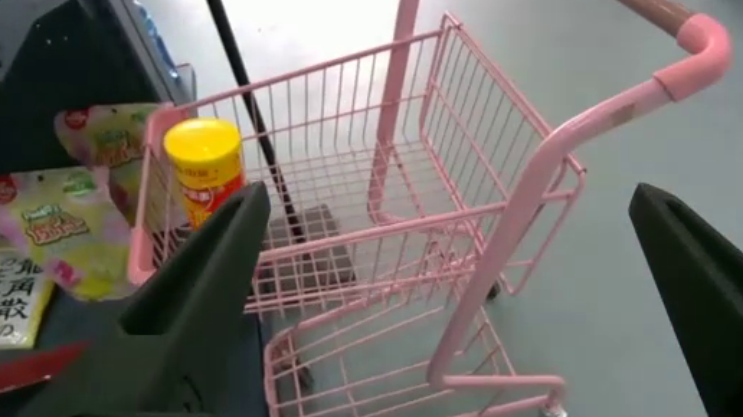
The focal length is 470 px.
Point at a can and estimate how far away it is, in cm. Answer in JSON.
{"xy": [200, 168], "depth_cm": 44.0}
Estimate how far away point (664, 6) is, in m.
0.448
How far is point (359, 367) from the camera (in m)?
1.125
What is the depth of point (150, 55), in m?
0.743
